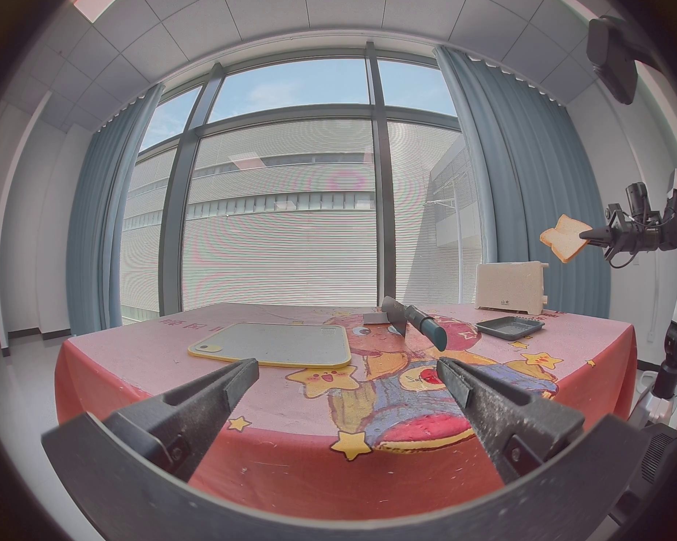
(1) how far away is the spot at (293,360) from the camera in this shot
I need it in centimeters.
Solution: approx. 23.8 cm
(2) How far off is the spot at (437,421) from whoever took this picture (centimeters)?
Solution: approx. 12.0 cm
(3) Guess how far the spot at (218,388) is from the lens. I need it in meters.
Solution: approx. 0.062 m
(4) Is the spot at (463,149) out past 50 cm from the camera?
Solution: yes
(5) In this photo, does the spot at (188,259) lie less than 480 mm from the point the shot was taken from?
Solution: no
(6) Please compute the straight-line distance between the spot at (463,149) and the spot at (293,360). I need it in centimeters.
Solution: approx. 151.6 cm
